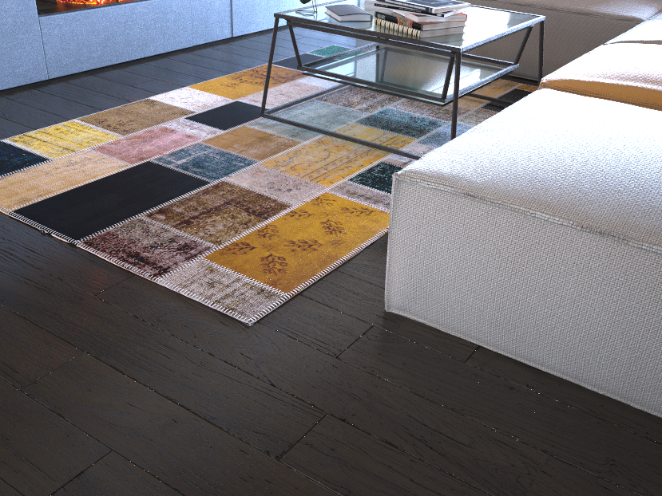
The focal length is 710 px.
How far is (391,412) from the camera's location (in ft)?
4.40

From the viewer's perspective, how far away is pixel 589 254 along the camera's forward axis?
130cm

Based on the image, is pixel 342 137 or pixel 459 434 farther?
pixel 342 137

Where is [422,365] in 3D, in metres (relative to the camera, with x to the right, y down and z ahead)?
(0.19, 0.25, 1.47)

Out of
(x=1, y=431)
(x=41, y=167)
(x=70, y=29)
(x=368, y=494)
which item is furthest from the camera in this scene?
(x=70, y=29)

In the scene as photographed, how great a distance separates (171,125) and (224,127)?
20cm

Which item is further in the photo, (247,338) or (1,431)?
(247,338)

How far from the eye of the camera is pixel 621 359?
1.33m

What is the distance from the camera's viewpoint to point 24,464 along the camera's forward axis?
120 centimetres

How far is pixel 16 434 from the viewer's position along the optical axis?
4.15 ft

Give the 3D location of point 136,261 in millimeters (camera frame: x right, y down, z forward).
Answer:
(-486, 35, 1790)

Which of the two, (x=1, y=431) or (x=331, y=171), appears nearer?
(x=1, y=431)

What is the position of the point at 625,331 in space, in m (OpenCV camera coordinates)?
(0.55, 0.15, 1.30)

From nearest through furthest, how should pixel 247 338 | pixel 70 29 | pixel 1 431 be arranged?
1. pixel 1 431
2. pixel 247 338
3. pixel 70 29

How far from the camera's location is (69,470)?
1191 mm

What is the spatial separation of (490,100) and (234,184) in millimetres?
1395

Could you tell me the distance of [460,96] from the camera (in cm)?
253

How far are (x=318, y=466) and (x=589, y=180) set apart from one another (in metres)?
0.76

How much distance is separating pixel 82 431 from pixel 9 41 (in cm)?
222

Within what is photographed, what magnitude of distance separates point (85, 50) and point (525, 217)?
254cm

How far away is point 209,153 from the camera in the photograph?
2.46m

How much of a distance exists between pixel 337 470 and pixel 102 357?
565 millimetres

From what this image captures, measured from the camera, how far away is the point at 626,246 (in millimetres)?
1265
